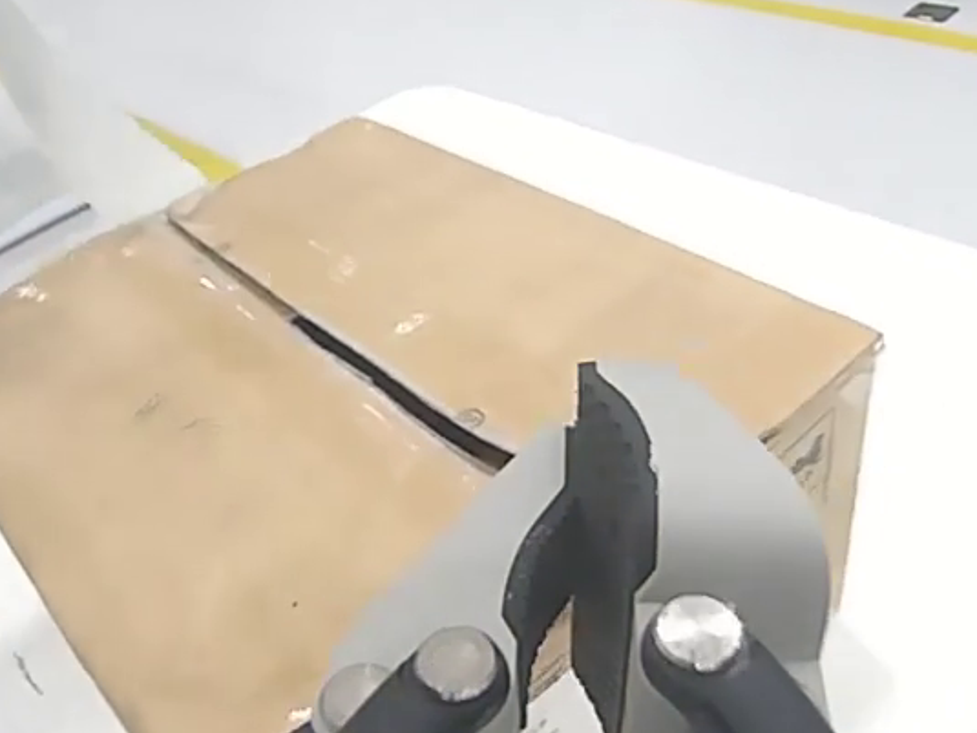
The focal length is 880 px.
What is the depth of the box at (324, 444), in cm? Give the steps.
True size ≈ 26.0 cm
Edge pixels: (14, 546), (787, 294)
Size in the image = √((787 − 14)² + (546 − 294)²) = 813 px
Depth = focal length × true size ÷ size in the image = 880 × 26.0 ÷ 813 = 28.1 cm
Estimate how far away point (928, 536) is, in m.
0.425
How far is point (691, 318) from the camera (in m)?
0.301
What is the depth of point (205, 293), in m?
0.343
